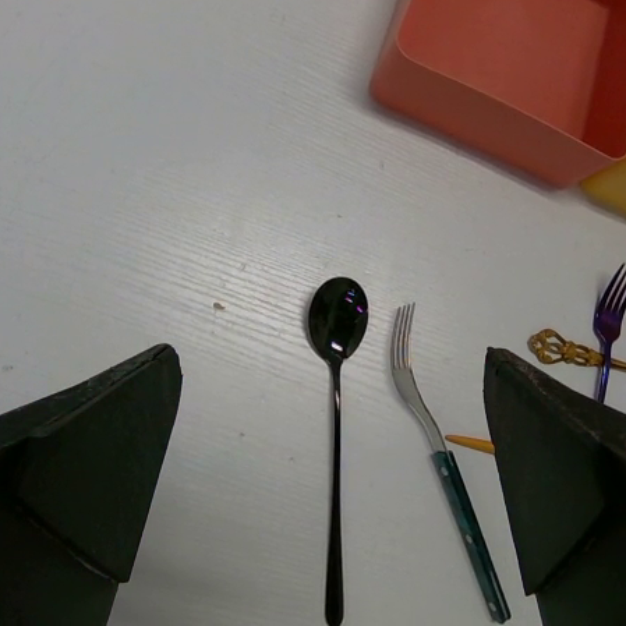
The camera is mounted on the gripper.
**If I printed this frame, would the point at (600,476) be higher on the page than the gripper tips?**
No.

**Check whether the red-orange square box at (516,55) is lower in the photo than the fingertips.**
No.

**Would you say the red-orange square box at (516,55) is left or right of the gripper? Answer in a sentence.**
Aligning the TCP with the red-orange square box requires a shift to the right.

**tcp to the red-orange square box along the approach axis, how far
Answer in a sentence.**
The forward distance from the fingertips along the approach axis to the red-orange square box is 0.352 meters.

